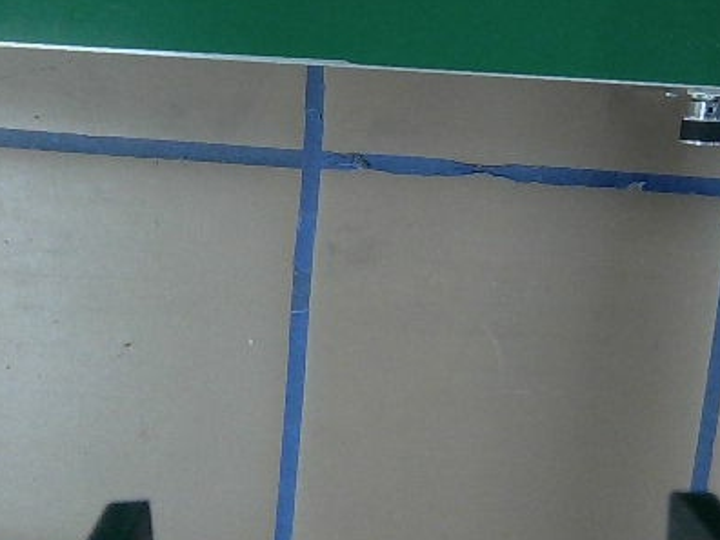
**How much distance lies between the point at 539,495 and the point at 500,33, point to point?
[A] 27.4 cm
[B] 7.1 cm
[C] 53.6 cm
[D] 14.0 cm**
[A] 27.4 cm

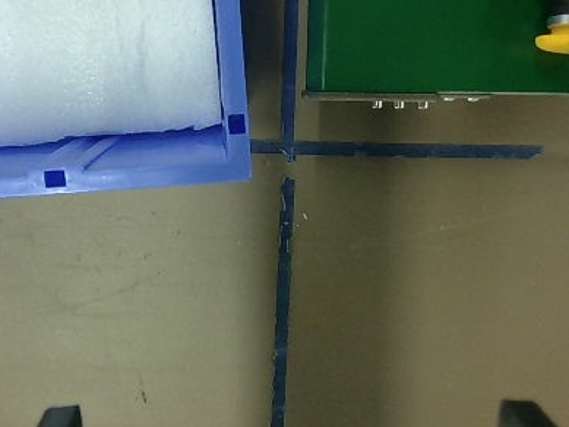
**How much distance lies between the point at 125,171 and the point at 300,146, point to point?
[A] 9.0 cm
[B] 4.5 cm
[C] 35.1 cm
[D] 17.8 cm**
[D] 17.8 cm

